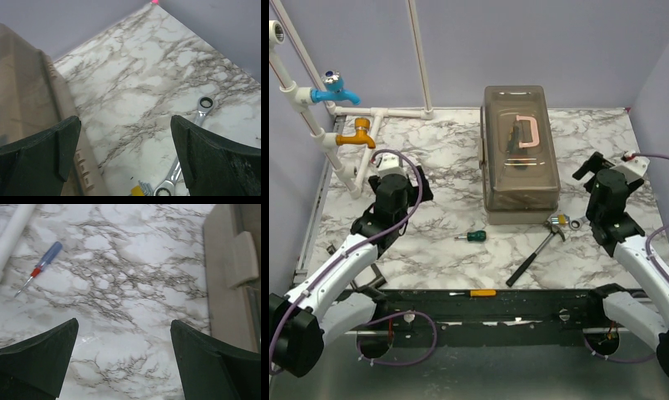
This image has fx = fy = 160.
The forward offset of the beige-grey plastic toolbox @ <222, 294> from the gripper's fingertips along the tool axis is 138 mm.
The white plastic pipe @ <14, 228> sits 290 mm from the camera.
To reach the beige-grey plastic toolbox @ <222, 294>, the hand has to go right.
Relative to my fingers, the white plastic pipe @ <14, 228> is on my left.
